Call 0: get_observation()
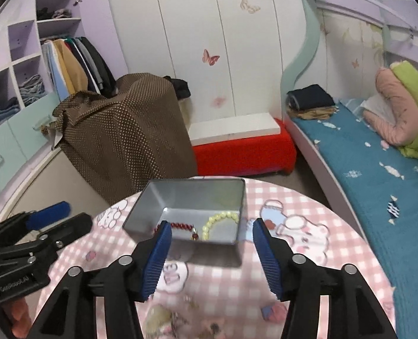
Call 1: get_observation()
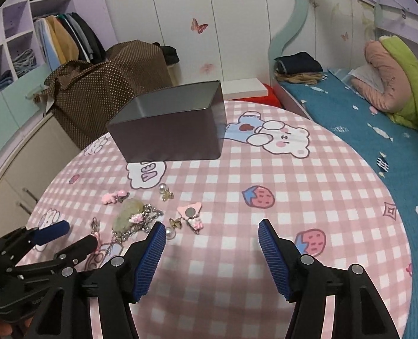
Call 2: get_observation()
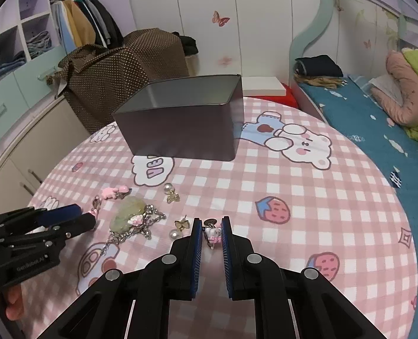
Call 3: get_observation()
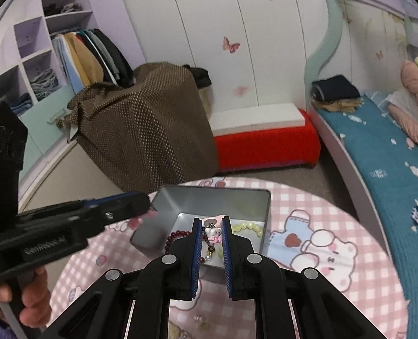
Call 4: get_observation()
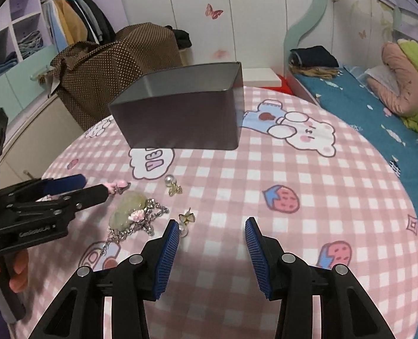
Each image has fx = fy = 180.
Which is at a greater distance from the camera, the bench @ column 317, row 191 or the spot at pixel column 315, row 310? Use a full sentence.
Of the bench @ column 317, row 191 and the spot at pixel column 315, row 310, the more remote from the camera is the bench @ column 317, row 191.
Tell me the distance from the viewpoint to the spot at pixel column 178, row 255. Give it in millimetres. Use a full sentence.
From where the picture was taken, the spot at pixel column 178, row 255 is about 127 millimeters away.
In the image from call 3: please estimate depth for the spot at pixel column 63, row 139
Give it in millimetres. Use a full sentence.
The distance from the camera to the spot at pixel column 63, row 139 is 735 millimeters.
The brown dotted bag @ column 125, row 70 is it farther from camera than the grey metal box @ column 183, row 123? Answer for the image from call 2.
yep
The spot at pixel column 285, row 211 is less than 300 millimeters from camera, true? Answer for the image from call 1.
yep
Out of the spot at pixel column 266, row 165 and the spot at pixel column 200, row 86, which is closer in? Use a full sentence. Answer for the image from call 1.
Between the spot at pixel column 200, row 86 and the spot at pixel column 266, row 165, the nearer to the camera turns out to be the spot at pixel column 266, row 165.
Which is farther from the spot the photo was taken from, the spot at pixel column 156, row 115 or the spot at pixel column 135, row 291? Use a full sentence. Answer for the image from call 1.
Measured from the camera, the farther of the spot at pixel column 156, row 115 and the spot at pixel column 135, row 291 is the spot at pixel column 156, row 115.
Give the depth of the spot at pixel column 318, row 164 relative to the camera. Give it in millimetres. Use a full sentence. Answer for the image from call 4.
From the lens, the spot at pixel column 318, row 164 is about 161 millimeters away.
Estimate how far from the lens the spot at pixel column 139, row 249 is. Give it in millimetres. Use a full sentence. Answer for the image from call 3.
Along the camera's viewing axis, the spot at pixel column 139, row 249 is 184 millimeters out.
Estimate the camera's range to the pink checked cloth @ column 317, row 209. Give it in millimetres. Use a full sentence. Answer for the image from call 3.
The range from the camera to the pink checked cloth @ column 317, row 209 is 222 millimeters.
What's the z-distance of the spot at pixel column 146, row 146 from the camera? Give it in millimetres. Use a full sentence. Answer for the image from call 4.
The spot at pixel column 146, row 146 is at a depth of 220 millimeters.
